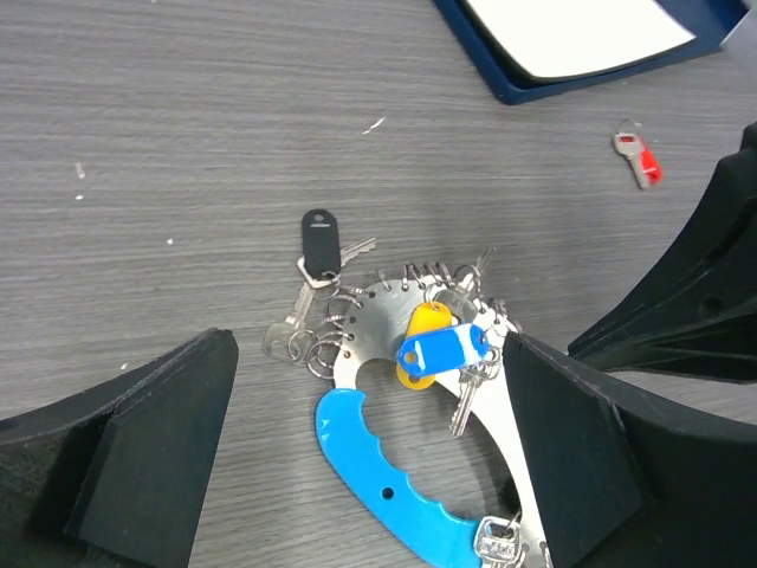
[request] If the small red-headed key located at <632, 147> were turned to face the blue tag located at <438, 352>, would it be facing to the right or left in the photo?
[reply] left
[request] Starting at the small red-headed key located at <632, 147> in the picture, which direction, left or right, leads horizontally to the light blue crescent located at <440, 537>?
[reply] left
